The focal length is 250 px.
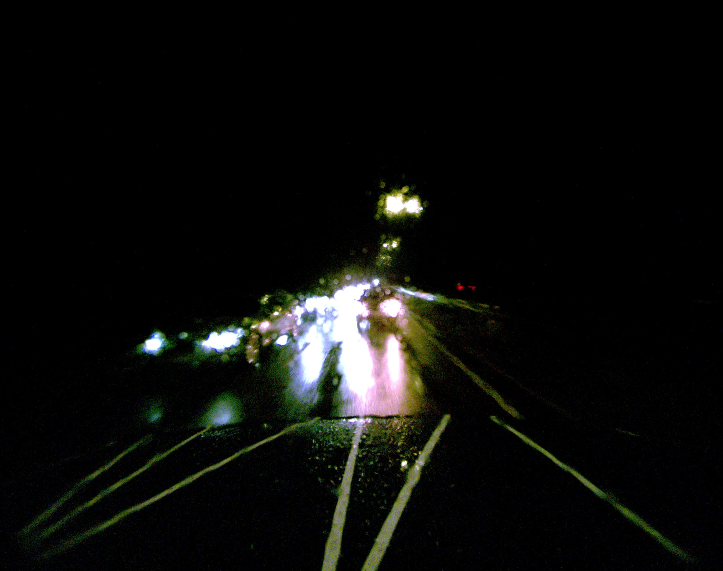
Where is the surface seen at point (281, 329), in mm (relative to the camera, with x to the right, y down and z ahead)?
(-2131, 1066, 6609)

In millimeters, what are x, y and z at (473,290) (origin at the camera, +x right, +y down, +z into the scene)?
(12569, 290, 28947)

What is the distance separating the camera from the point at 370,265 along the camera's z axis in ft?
29.1

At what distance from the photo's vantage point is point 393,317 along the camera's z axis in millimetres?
9289

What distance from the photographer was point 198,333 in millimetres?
4788

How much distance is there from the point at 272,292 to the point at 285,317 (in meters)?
27.6

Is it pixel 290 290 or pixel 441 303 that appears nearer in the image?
pixel 441 303

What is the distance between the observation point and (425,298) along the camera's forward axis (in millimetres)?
16018

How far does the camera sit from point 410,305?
17170 mm

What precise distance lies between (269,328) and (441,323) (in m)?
6.42

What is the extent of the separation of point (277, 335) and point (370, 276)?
378 centimetres

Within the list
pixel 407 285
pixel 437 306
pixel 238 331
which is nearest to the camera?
pixel 238 331

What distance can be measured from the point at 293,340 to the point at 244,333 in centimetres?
275

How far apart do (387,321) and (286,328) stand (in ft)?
12.1

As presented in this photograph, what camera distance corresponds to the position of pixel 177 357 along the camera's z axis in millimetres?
4267

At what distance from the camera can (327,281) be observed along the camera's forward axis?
220ft

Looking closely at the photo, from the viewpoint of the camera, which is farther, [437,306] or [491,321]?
[437,306]

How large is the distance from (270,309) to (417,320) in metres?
6.47

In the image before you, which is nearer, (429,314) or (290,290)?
(429,314)

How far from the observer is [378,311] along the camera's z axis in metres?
9.26

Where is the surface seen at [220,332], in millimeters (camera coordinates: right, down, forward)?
(-2701, 832, 4825)

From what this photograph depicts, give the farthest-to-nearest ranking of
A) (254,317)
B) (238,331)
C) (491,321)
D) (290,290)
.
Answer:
(290,290)
(491,321)
(254,317)
(238,331)

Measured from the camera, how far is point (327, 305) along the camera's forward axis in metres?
15.2
